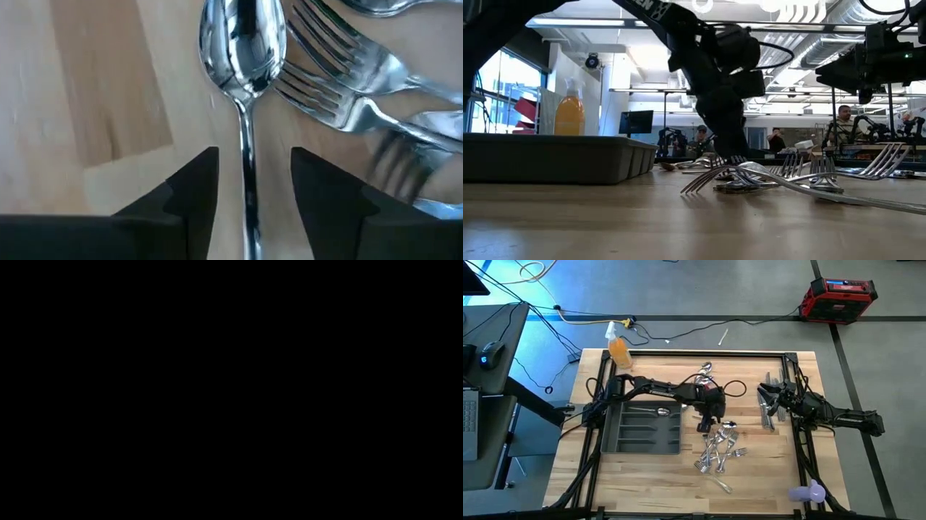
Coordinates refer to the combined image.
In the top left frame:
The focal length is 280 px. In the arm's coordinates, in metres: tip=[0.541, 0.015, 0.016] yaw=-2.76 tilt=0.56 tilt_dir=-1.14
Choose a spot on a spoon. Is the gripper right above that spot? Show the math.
Spoon: pixel (242, 36)
Where the gripper would land: (257, 159)
Offset right in the image ~ -0.006 m
Offset up in the image ~ 0.049 m
Image right, in the arm's axes = (cos(yaw), sin(yaw)) = (cos(-2.76), sin(-2.76)) = (-0.928, -0.372)
Image up, in the arm's axes = (-sin(yaw), cos(yaw)) = (0.372, -0.928)
Move = offset right * image right + offset up * image up = -0.006 * (-0.928, -0.372) + 0.049 * (0.372, -0.928) = (0.024, -0.043) m
Target = tip + move = (0.541, 0.015) + (0.024, -0.043) = (0.565, -0.028) m
Distance to move = sqrt(0.024**2 + (-0.043)**2) = 0.049 m
Lined up (within 0.02 m)? 0.049 >= 0.02, so no
